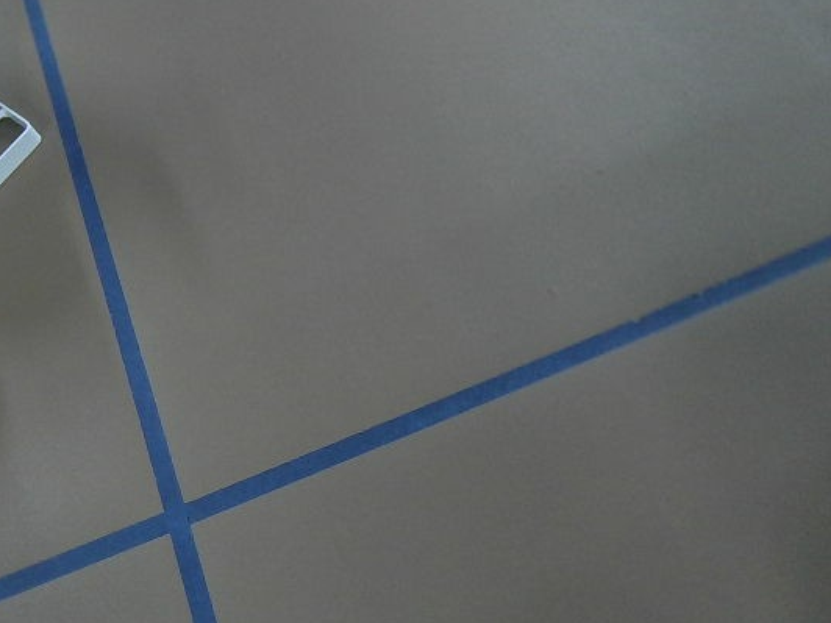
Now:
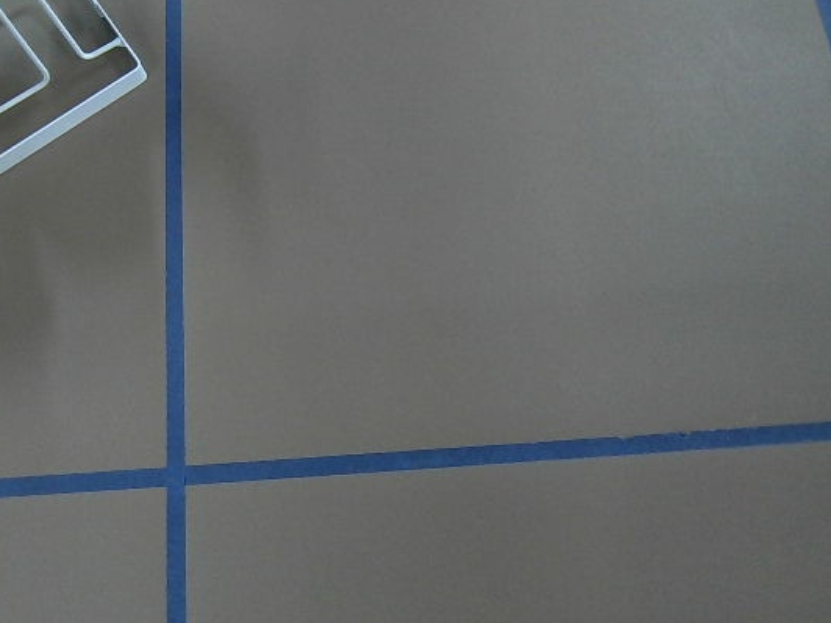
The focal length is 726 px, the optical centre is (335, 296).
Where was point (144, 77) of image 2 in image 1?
[38, 138]
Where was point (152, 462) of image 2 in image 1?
[147, 512]
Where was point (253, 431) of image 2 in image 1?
[247, 443]
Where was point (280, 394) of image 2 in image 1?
[264, 395]
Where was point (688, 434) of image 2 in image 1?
[701, 294]
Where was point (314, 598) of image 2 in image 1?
[368, 601]
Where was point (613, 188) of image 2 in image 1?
[533, 89]
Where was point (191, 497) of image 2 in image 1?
[199, 535]
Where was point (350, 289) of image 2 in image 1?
[305, 268]
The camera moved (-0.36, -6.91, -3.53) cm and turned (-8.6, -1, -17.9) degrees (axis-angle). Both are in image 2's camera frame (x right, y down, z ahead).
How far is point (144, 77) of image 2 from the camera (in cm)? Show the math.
Same point in image 1: (38, 138)
Lens distortion: small
With the camera's turn undone = (38, 138) rotated by (8.6, 1, 17.9) degrees = (120, -66)
Shift in y = -66 − 77 = -143 px
Pixels from centre = -66 − 296 = -362 px
Depth = (focal length × move down − pixels from centre × move ahead) / shift = (726 × (-6.91) − (-362) × (-3.53)) / (-143) = (-5016.66 − 1277.86) / (-143) = -6294.52 / (-143) = 44.0 cm
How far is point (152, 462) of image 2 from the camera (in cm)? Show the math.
Same point in image 1: (147, 512)
Lens distortion: small
With the camera's turn undone = (147, 512) rotated by (8.6, 1, 17.9) degrees = (126, 335)
Shift in y = 335 − 462 = -127 px
Pixels from centre = 335 − 296 = 39 px
Depth = (focal length × move down − pixels from centre × move ahead) / shift = (726 × (-6.91) − 39 × (-3.53)) / (-127) = (-5016.66 − (-137.67)) / (-127) = -4878.99 / (-127) = 38.4 cm
